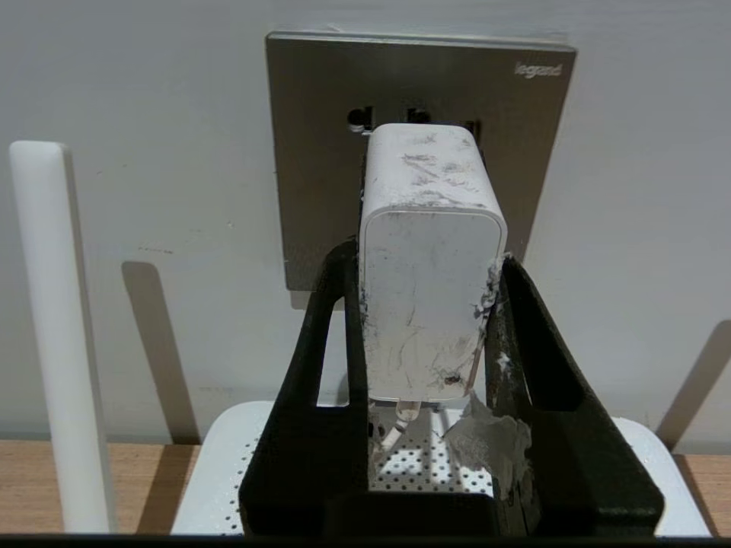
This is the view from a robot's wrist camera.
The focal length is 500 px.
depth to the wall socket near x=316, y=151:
16 centimetres
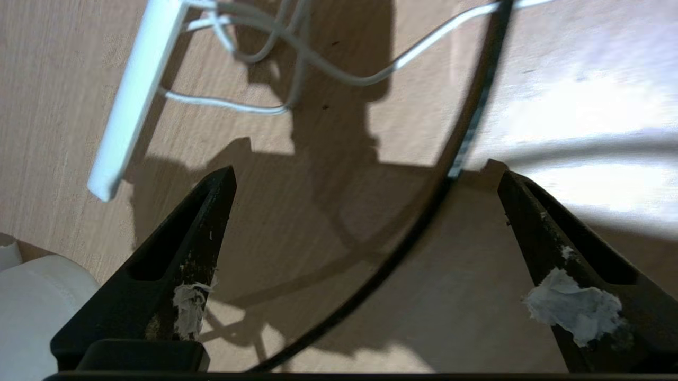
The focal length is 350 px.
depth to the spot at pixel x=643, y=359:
6 centimetres
